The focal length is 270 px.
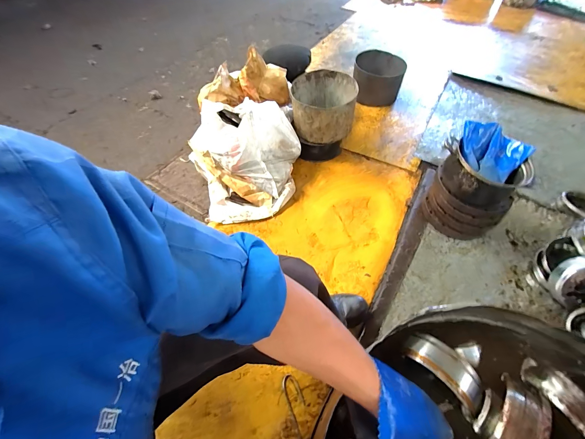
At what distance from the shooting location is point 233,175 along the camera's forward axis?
1109 millimetres

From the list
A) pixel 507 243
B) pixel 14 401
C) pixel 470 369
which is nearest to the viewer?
pixel 14 401

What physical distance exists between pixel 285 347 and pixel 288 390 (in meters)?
0.574

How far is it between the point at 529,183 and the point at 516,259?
321mm

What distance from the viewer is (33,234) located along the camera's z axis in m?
0.148

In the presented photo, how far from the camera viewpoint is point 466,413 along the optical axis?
43.6cm

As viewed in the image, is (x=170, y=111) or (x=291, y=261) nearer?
(x=291, y=261)

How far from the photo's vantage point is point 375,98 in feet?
5.031

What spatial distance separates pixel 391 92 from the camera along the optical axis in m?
1.501

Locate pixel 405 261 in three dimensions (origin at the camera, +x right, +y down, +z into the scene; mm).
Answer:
(400, 150, 958)

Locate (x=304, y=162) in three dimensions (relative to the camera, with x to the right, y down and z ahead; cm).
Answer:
(5.6, -27.6, 131.9)

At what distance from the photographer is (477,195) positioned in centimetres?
86.2

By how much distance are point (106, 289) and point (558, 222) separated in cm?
137.8

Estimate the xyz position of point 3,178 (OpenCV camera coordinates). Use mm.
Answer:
(-155, -22, 145)

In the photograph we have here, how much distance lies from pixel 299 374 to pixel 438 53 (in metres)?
2.260

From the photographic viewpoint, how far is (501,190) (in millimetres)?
822

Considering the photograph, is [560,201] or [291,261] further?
[560,201]

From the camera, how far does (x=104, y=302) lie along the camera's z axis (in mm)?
184

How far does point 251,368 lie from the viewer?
81.3 centimetres

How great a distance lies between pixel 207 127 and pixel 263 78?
0.367 m

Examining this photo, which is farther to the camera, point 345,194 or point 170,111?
point 170,111

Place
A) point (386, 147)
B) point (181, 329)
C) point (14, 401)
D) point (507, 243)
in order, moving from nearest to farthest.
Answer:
point (14, 401) < point (181, 329) < point (507, 243) < point (386, 147)

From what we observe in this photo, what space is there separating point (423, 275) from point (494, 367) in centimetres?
46.3
